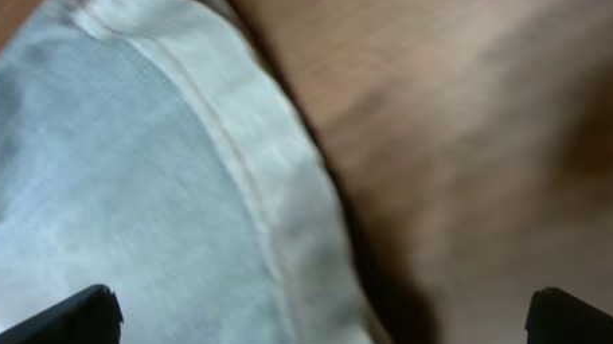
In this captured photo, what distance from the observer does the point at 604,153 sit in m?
0.116

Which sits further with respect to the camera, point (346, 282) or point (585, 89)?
point (346, 282)

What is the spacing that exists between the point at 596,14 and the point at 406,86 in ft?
0.178

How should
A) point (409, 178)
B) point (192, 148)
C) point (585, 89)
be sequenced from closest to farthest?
1. point (585, 89)
2. point (409, 178)
3. point (192, 148)

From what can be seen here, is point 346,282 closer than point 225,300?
Yes

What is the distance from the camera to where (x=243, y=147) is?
16.0 centimetres

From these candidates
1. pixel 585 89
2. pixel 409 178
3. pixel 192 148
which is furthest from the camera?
pixel 192 148

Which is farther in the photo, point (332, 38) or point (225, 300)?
point (225, 300)

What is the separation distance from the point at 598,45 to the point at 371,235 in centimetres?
9.0

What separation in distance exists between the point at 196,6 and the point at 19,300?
0.689 feet

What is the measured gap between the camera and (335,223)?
15.6 cm

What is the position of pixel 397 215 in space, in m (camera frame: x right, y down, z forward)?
(0.031, 0.015, 0.148)

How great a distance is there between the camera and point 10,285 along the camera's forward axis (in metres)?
0.259

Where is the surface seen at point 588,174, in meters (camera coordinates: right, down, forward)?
(0.079, 0.001, 0.118)

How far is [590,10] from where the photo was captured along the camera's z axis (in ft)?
0.358

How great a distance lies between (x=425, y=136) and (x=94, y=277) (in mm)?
176

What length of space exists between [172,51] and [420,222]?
10.8cm

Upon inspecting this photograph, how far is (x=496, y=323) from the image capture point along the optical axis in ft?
0.461

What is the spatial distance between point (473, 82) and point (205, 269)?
0.419 feet

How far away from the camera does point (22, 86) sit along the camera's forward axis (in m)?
0.212

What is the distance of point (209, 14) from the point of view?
151mm

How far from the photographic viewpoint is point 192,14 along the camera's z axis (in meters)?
0.153

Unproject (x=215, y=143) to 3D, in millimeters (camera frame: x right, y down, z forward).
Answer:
(-34, -11, 165)
